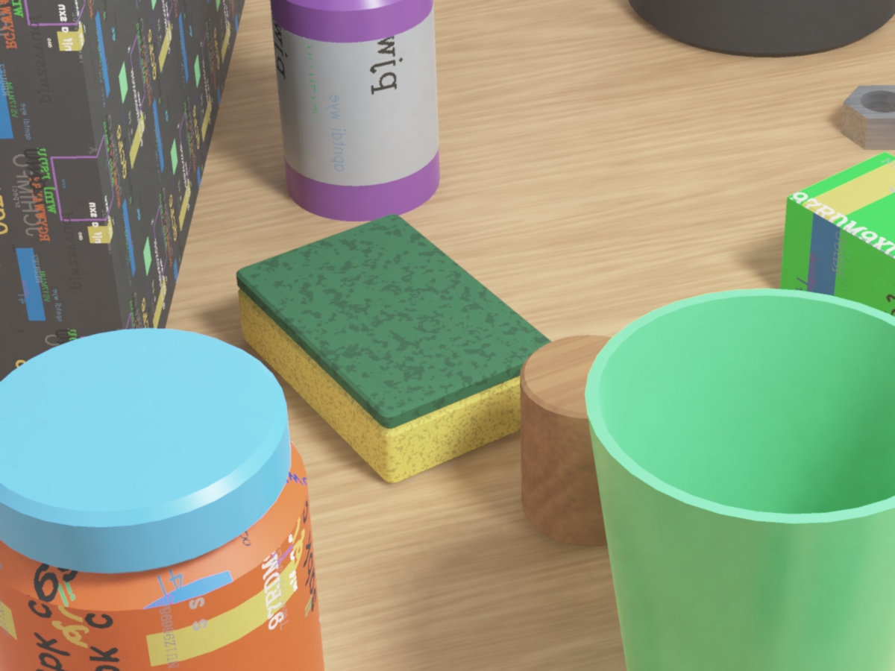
Between the spot at pixel (777, 264) and the spot at pixel (605, 398), the more distant from the lens is the spot at pixel (777, 264).
The camera depth at the sponge at (390, 344) is 62 centimeters.
The depth of the spot at pixel (370, 166) is 72 centimeters.
The direct distance between the spot at pixel (306, 558) and the sponge at (390, 344) works out to 22 centimeters.
The z-distance from the camera to the spot at pixel (451, 441) is 61 centimeters.
